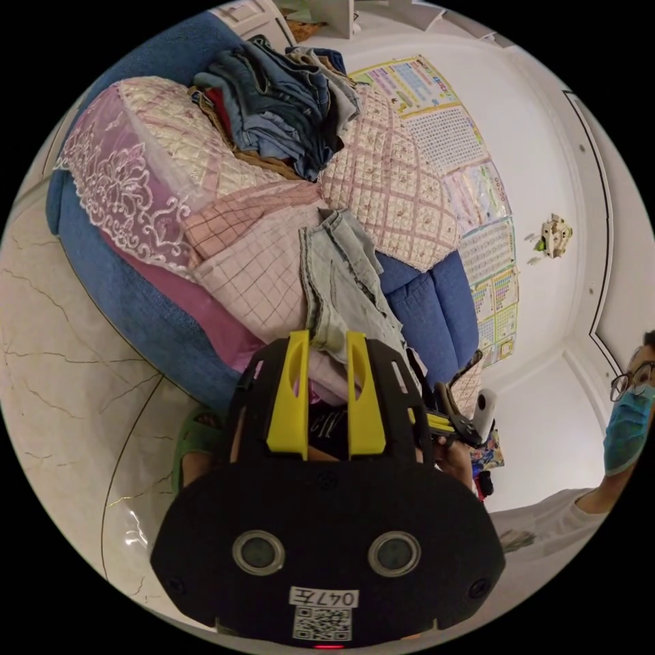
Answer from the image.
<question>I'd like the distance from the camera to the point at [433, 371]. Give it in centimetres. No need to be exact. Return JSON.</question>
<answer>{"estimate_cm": 166}</answer>
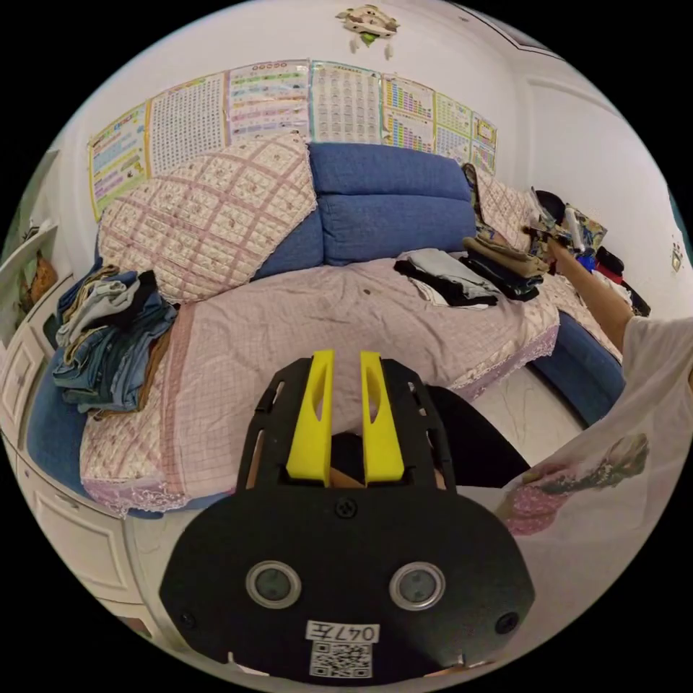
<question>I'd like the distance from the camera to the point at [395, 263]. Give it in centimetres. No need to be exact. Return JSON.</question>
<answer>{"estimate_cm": 116}</answer>
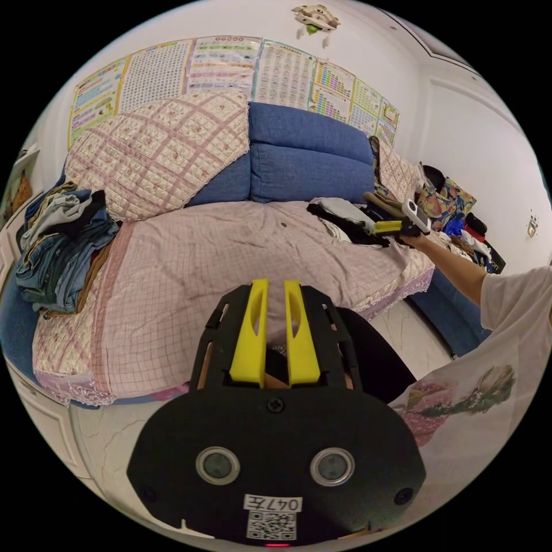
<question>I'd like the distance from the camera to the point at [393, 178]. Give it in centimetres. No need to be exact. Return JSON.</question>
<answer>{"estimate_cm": 148}</answer>
